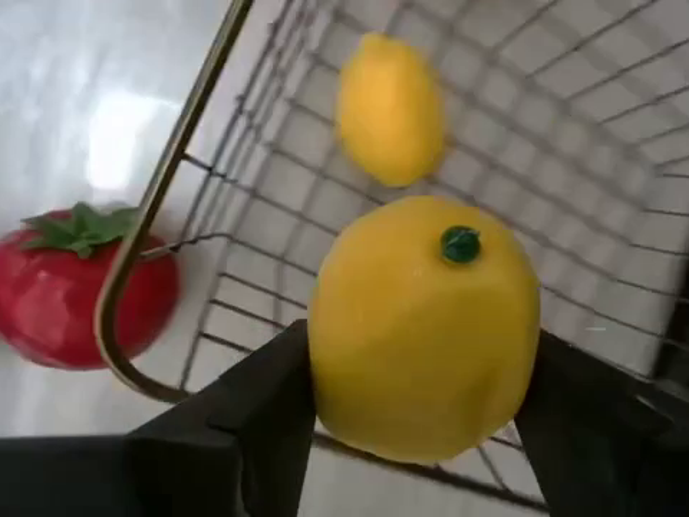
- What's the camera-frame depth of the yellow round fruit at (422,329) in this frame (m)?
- about 0.075 m
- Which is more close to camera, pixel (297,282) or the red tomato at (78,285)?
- the red tomato at (78,285)
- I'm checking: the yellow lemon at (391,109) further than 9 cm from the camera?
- yes
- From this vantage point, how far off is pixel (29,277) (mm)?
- about 169 mm
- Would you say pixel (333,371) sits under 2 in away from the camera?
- no
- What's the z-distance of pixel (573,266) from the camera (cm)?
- about 28.4 cm
